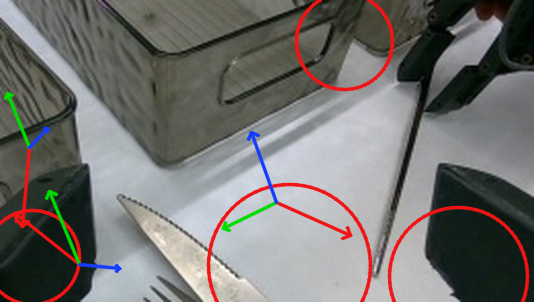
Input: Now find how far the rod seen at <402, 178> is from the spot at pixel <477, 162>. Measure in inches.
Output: approx. 2.3 inches
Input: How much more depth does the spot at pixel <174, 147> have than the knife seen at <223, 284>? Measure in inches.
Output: approx. 1.6 inches
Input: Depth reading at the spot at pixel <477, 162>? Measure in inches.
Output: approx. 11.3 inches
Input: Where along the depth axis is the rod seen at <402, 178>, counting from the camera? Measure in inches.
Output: approx. 10.3 inches
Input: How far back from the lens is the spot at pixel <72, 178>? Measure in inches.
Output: approx. 3.4 inches
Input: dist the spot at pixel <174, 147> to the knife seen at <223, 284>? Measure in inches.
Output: approx. 3.1 inches
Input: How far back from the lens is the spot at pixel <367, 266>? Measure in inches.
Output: approx. 8.7 inches
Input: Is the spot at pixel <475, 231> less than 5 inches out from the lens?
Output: yes
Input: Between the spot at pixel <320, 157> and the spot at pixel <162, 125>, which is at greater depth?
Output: the spot at pixel <320, 157>
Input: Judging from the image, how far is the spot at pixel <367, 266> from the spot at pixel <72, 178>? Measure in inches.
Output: approx. 6.6 inches
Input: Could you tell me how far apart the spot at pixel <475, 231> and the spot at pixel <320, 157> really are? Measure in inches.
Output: approx. 7.1 inches
